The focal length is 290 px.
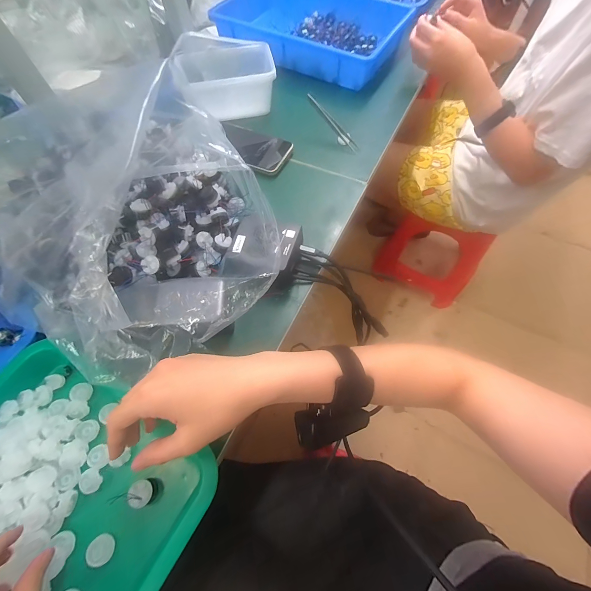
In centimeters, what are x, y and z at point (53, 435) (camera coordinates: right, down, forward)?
(-23.8, 13.7, 28.2)

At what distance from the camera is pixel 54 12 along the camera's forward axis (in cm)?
50.4

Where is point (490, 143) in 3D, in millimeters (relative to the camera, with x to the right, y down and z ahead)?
(388, -301, 569)

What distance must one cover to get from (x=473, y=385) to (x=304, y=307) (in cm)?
80.4

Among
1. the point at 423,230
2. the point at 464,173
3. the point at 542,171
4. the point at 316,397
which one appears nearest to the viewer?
the point at 316,397

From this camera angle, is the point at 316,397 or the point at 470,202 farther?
the point at 470,202

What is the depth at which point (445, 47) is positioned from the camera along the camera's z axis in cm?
50.5

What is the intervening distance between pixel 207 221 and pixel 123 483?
29.7 centimetres

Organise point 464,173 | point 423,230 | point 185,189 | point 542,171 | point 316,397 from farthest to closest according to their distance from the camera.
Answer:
point 423,230, point 464,173, point 542,171, point 185,189, point 316,397

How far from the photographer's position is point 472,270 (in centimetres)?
104.6

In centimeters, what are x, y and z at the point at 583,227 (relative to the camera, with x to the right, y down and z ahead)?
(163.1, -38.3, 162.1)

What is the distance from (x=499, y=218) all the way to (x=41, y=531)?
954 millimetres

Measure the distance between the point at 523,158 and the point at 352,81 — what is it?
0.353 metres

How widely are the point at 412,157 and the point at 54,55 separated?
2.690 ft

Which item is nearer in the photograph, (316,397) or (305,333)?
(316,397)

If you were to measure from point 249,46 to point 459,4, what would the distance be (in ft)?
1.657

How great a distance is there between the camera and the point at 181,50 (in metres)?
0.510

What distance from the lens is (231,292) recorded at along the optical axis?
1.023ft

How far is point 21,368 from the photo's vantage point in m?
0.301

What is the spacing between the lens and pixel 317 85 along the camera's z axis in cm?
61.7

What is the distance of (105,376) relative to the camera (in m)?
0.274

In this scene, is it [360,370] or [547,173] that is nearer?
[360,370]

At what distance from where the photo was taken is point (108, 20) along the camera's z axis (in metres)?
0.553
